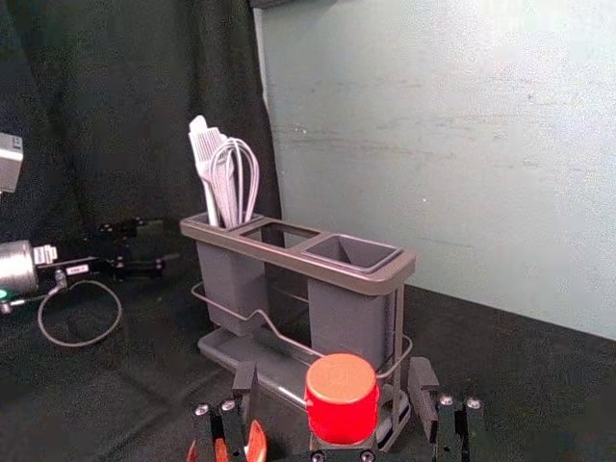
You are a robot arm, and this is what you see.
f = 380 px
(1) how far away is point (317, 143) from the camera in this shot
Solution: 945 mm
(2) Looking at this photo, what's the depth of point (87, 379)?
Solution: 412 mm
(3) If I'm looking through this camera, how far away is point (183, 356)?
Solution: 437 mm
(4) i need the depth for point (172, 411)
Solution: 366 mm
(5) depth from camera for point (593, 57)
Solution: 575 mm
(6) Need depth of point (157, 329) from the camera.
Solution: 487 mm
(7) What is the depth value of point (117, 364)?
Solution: 431 mm
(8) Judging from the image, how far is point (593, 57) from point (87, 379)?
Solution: 820 mm
